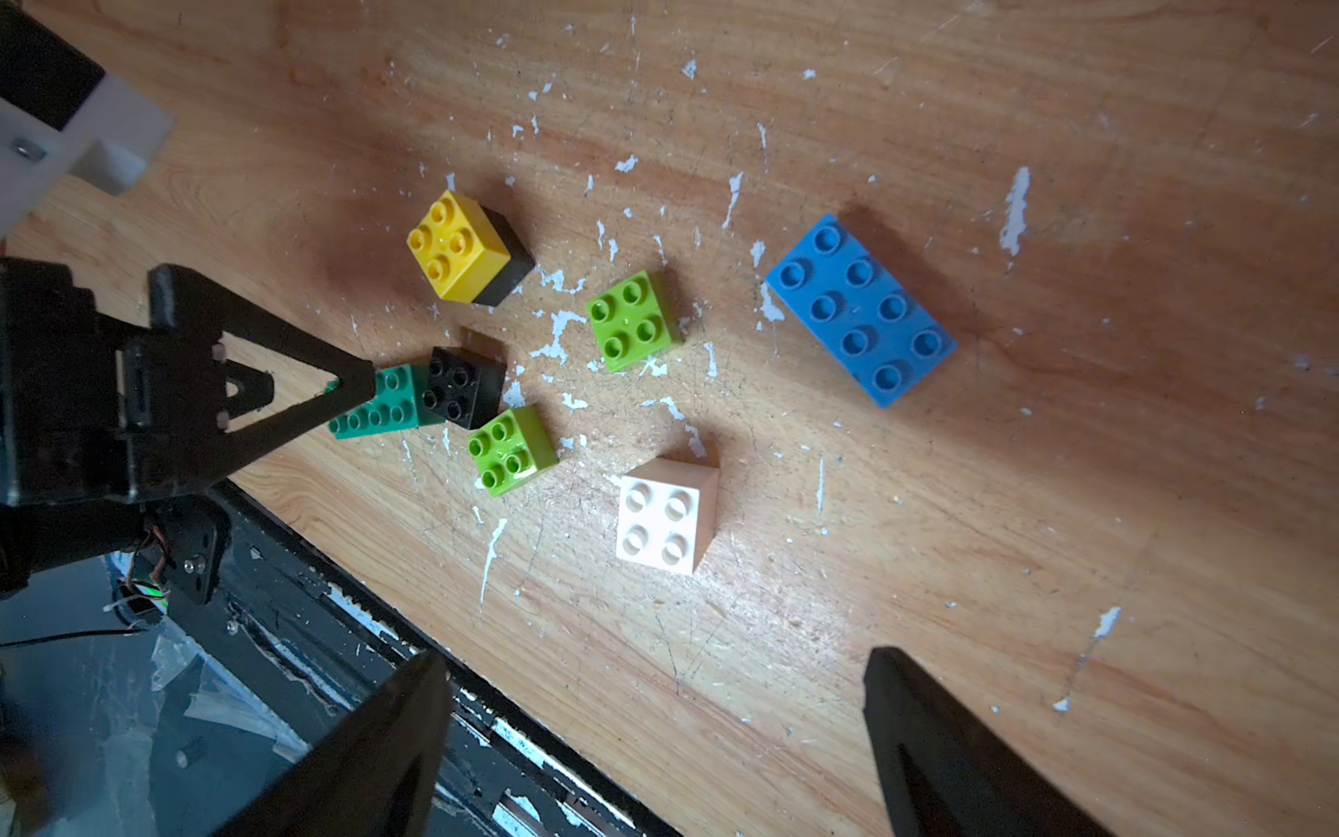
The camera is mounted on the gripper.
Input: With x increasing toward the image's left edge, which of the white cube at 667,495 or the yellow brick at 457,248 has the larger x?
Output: the yellow brick
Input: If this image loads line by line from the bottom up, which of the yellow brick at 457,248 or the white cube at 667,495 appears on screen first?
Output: the white cube
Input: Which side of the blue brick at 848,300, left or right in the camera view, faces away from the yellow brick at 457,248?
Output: right
